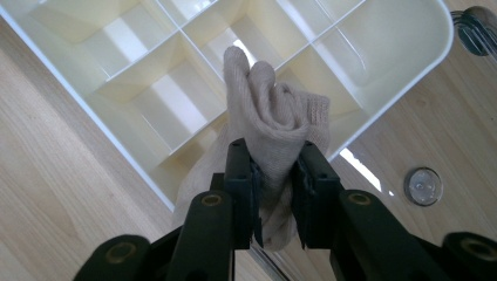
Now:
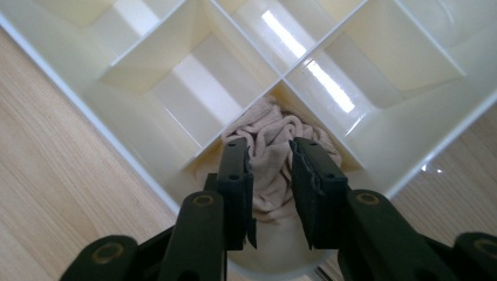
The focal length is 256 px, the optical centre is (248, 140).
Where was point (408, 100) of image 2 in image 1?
[331, 122]
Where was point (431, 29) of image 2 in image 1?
[350, 72]
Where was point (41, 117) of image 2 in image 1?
[26, 117]
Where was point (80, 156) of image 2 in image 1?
[61, 153]
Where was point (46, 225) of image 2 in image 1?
[21, 214]
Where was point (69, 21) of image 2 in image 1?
[64, 38]
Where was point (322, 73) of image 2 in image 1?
hidden
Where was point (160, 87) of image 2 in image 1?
[139, 98]
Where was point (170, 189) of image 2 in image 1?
[151, 175]
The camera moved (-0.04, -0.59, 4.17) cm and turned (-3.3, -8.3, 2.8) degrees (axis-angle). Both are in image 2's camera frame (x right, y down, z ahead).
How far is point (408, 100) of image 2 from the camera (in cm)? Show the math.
Match in image 1: (331, 122)
Lens distortion: small
With the camera's turn undone = (331, 122) rotated by (3.3, 8.3, -2.8) degrees = (374, 100)
Shift in x = 374 - 408 = -34 px
Pixels from centre = 374 - 248 = 126 px
Depth = (focal length · move right - pixels from centre · move ahead) / shift = (256 · (-0.04) - 126 · 4.17) / (-34) = (-10.24 - 525.42) / (-34) = -535.66 / (-34) = 15.8 cm
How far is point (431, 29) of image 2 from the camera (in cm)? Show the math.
Match in image 1: (350, 72)
Lens distortion: small
With the camera's turn undone = (350, 72) rotated by (3.3, 8.3, -2.8) degrees = (394, 44)
Shift in x = 394 - 431 = -37 px
Pixels from centre = 394 - 248 = 146 px
Depth = (focal length · move right - pixels from centre · move ahead) / shift = (256 · (-0.04) - 146 · 4.17) / (-37) = (-10.24 - 608.82) / (-37) = -619.06 / (-37) = 16.7 cm
